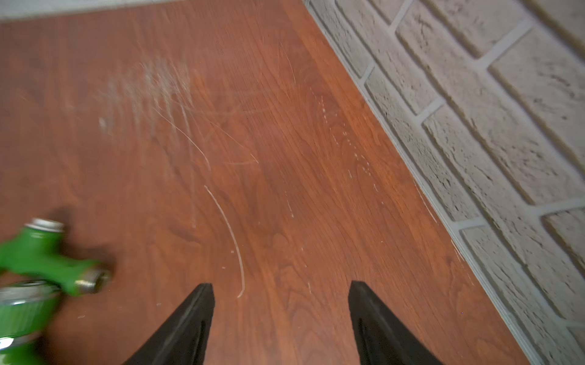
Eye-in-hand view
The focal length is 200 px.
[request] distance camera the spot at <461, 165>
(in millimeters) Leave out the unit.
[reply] 264
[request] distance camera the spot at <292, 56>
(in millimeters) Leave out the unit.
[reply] 342
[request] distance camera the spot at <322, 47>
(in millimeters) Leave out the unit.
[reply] 363
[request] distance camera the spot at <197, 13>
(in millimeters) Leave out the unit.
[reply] 346
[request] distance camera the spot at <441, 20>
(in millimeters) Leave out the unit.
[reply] 236
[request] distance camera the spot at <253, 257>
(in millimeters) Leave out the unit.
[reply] 215
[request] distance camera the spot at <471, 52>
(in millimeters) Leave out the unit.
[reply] 219
